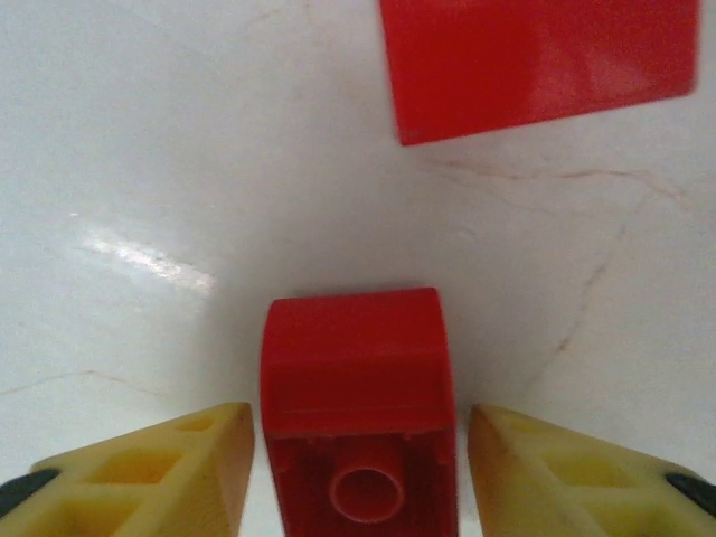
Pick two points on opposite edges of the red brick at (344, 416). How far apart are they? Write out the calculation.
Physical size ≈ 3.2 cm
Edge pixels: (262, 421), (454, 411)
Size in the image = sqrt((454 - 262)^2 + (421 - 411)^2) = 192 px
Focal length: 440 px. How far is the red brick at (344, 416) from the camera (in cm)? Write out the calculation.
Depth = focal length * physical size / size in the image = 440 * 3.2 / 192 = 7.3 cm
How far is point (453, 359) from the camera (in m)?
0.091
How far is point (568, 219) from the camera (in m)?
0.081
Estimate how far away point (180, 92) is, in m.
0.078
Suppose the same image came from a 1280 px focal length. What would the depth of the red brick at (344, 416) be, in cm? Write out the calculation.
Depth = focal length * physical size / size in the image = 1280 * 3.2 / 192 = 21.3 cm
